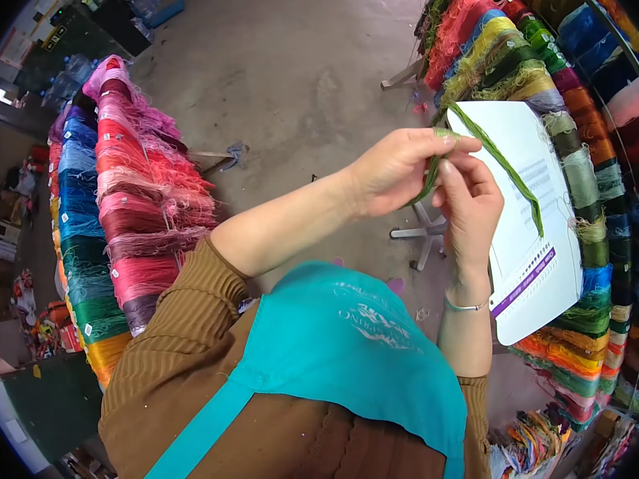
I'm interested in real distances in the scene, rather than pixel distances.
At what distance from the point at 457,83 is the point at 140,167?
3.625ft

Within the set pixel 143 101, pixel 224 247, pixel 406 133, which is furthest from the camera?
pixel 143 101

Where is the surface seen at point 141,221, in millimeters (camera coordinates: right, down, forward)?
(-458, -42, 509)

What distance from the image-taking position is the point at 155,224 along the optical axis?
22.72 inches

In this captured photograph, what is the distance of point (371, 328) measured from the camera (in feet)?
0.803

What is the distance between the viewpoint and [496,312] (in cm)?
41.4

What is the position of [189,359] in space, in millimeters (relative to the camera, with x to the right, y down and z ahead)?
(-109, 102, 169)

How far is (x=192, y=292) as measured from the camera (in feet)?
0.802

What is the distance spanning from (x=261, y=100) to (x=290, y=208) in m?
1.572

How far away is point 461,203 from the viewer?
0.211m

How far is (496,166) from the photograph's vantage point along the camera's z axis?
42.5 centimetres

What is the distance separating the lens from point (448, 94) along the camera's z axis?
2.482 ft

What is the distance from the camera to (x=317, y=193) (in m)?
0.242

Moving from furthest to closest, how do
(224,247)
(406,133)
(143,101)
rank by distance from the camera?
1. (143,101)
2. (224,247)
3. (406,133)

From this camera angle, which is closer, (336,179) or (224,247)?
(336,179)

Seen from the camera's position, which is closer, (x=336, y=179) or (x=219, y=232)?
(x=336, y=179)

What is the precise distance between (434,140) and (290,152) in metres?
1.331

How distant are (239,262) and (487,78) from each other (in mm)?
850

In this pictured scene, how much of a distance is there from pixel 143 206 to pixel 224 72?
1.540 m

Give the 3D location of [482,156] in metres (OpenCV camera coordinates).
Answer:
(0.357, -0.180, 0.429)

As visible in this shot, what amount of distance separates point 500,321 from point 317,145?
130.0 cm

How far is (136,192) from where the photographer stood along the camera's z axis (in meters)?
0.502

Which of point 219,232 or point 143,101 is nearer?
point 219,232
